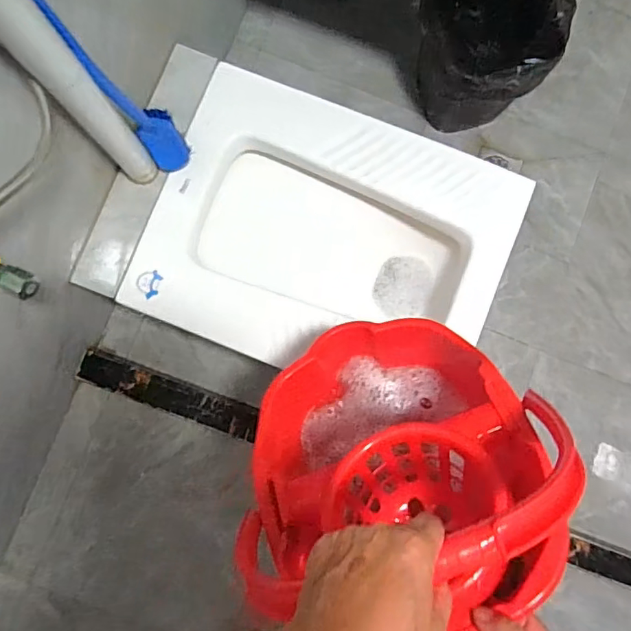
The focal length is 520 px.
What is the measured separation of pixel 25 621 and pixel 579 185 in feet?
4.824

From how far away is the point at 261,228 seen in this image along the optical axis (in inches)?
39.44

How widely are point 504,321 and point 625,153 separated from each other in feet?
1.703

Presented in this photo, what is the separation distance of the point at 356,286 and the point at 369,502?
54.7 cm

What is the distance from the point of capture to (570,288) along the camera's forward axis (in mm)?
1132

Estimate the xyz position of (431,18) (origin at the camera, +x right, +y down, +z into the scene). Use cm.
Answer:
(24.7, -62.7, 108.1)

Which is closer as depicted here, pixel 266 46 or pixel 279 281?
pixel 279 281

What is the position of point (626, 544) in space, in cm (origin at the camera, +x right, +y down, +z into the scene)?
(65.8, 48.5, 105.2)

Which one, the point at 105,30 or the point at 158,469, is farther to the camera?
the point at 158,469

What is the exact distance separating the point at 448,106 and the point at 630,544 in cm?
102.3

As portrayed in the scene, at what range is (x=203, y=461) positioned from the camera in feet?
3.443

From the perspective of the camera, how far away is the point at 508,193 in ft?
2.876

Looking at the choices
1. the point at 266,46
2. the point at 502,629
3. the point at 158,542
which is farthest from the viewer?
the point at 266,46

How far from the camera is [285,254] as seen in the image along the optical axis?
1030 mm

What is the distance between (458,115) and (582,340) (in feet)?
1.859

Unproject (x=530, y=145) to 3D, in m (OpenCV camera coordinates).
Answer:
(0.500, -0.395, 1.171)

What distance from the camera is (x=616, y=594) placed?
1.039m

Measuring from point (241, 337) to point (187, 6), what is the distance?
0.588 metres

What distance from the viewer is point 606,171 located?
1211 millimetres

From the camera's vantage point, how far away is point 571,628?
1053 millimetres

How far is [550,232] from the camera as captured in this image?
1.152 metres

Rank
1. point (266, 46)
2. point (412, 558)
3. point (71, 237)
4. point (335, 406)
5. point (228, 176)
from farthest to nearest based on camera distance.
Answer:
point (266, 46), point (228, 176), point (71, 237), point (335, 406), point (412, 558)

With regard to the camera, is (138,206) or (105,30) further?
(138,206)
